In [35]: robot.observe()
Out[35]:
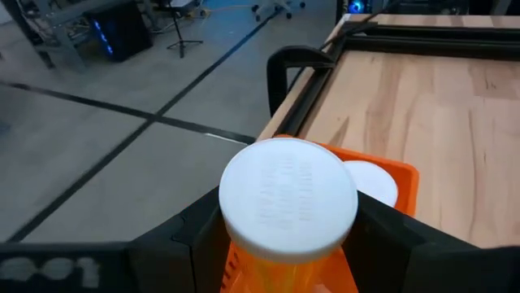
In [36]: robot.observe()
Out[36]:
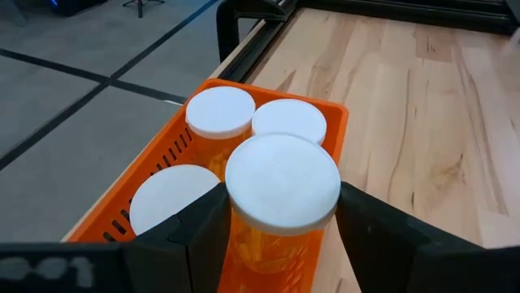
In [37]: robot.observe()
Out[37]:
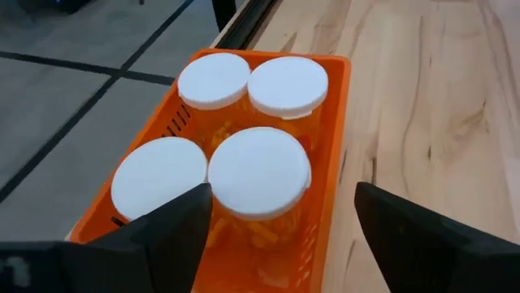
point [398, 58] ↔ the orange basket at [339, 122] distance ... 6.2 in
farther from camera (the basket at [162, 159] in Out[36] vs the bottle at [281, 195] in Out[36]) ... The basket
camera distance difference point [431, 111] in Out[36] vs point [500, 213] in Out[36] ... 3.0 in
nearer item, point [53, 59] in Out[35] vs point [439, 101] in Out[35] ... Point [439, 101] in Out[35]
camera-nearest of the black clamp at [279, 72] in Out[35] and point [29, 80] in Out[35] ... The black clamp at [279, 72] in Out[35]
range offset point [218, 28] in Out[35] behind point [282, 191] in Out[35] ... 117.4 in
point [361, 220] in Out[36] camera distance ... 3.2 in
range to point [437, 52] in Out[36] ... 13.5 in
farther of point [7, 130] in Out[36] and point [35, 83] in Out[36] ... Point [35, 83] in Out[36]
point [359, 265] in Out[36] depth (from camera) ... 3.3 in
